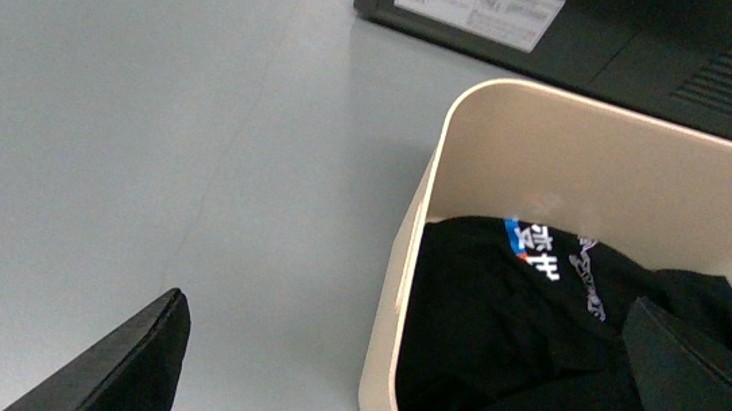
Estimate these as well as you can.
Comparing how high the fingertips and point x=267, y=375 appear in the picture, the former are higher.
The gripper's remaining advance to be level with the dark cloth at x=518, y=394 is 228 millimetres.
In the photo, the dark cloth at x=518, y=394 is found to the right of the gripper.
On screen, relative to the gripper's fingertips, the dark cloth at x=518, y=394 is lower.
